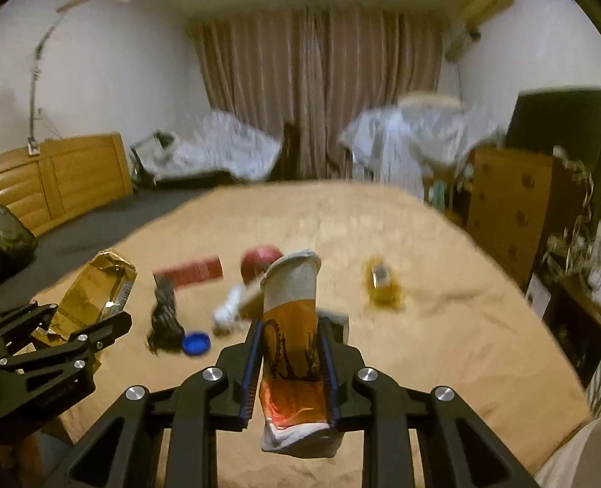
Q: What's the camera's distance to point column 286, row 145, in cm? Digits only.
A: 219.3
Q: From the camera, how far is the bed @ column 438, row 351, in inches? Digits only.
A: 10.2
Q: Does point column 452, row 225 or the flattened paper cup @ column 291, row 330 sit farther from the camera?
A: point column 452, row 225
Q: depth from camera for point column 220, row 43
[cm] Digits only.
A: 204.5
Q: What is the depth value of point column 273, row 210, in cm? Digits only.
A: 92.7
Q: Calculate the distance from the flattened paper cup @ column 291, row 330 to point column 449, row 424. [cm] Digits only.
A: 7.1
